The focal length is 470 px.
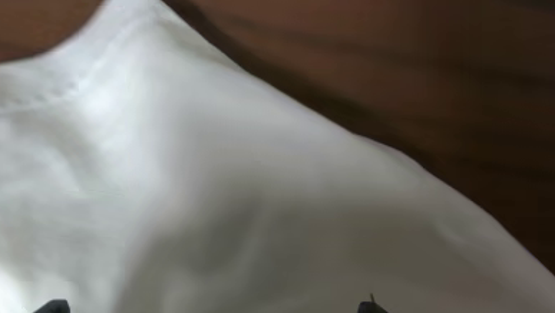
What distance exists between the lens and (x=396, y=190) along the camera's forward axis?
0.14 meters

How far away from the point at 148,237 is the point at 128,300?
0.060 ft

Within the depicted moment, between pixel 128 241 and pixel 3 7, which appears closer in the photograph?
pixel 128 241

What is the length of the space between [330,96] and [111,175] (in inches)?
2.83

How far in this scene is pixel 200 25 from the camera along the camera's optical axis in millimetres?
159

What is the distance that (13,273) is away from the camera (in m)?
0.12

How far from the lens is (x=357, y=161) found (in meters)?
0.14

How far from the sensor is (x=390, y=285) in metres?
0.13

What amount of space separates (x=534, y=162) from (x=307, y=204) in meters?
0.06

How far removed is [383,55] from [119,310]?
0.11m

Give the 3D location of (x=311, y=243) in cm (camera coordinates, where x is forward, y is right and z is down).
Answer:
(13.3, 0.9, 2.4)

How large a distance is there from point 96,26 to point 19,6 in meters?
0.04

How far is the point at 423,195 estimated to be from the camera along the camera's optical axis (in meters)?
0.14

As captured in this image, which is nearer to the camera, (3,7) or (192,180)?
(192,180)

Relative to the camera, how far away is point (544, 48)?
152 mm

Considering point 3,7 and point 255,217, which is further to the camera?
point 3,7

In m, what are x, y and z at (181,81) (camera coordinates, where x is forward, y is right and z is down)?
(0.143, -0.030, -0.023)

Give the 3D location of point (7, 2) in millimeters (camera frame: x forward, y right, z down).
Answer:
(164, -102, -59)

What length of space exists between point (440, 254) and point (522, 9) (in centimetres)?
8.2

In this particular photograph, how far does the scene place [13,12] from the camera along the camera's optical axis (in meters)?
0.16

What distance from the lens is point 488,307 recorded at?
12.9cm
